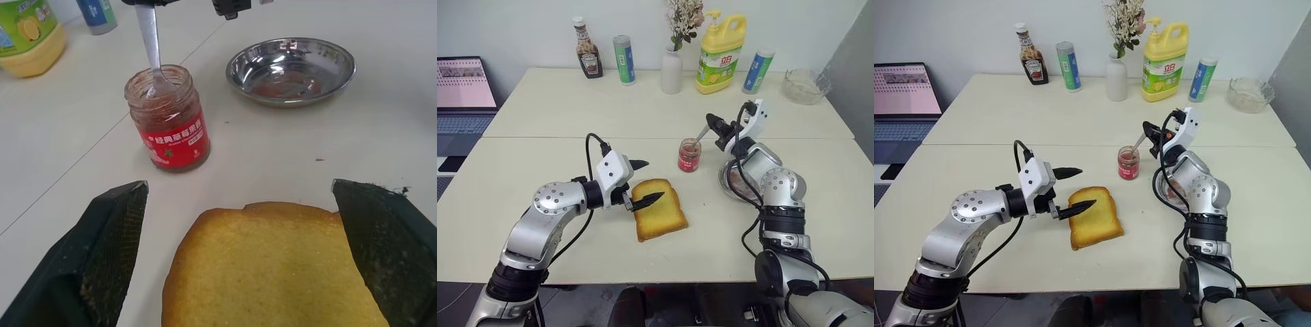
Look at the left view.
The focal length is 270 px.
Along the camera's viewing axis, the round steel dish at (292, 70) is 0.330m out.
From the look of it, the jam at (168, 119) is 0.208m from the camera.
The distance of the spoon at (151, 47) from pixel (259, 244) is about 0.160m.
Out of the spoon at (151, 47) and pixel (194, 186), the one further from the camera is pixel (194, 186).
Measured from the camera, pixel (142, 161) sits behind pixel (259, 244) by 0.106m.
Between pixel (293, 84) and pixel (340, 85), the object deeper in the scene is pixel (293, 84).
